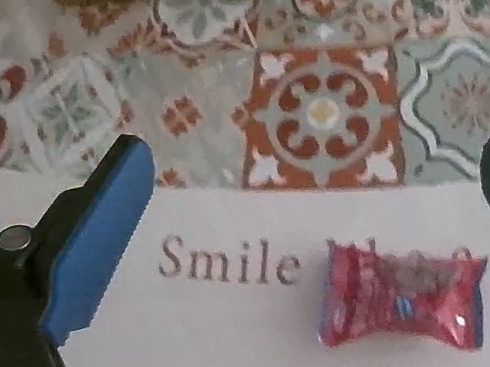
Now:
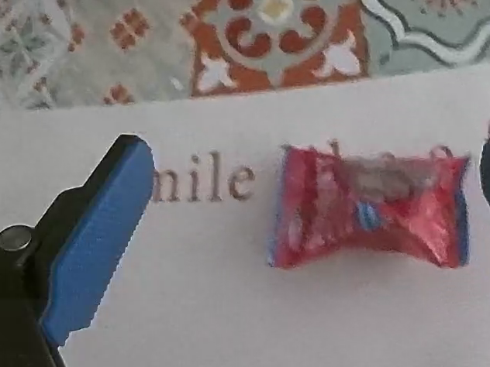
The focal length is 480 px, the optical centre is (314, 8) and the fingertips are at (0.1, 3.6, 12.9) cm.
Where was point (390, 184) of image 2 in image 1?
[421, 280]
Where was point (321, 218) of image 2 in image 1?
[363, 307]
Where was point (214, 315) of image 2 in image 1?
out of view
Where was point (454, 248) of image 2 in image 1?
[471, 334]
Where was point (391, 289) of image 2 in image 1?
out of view
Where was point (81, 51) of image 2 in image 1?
[130, 129]
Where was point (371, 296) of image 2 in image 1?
out of view
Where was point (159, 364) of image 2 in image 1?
out of view
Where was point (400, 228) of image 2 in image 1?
[430, 319]
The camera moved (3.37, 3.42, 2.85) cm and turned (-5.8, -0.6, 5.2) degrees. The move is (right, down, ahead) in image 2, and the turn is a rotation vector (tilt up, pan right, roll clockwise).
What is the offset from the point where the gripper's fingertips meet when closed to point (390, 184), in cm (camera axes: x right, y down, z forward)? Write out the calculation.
Same point in image 1: (421, 280)
Lens distortion: too large to triangulate
Estimated depth ≈ 18.0 cm
Right of the camera ≈ 3.0 cm
Down from the camera ≈ 7.0 cm
From the fingertips = (right, down, depth) - fingertips = (3.0, 7.0, 18.0) - (0.1, 3.6, 12.9) = (2.9, 3.4, 5.1) cm
Is that point where the fingertips would close? no
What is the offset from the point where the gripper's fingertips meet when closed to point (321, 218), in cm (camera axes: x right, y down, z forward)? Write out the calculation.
Same point in image 1: (363, 307)
Lens distortion: too large to triangulate
Estimated depth ≈ 17.4 cm
Right of the camera ≈ 0.3 cm
Down from the camera ≈ 8.2 cm
From the fingertips = (right, down, depth) - fingertips = (0.3, 8.2, 17.4) - (0.1, 3.6, 12.9) = (0.2, 4.6, 4.5) cm
Is that point where the fingertips would close? no
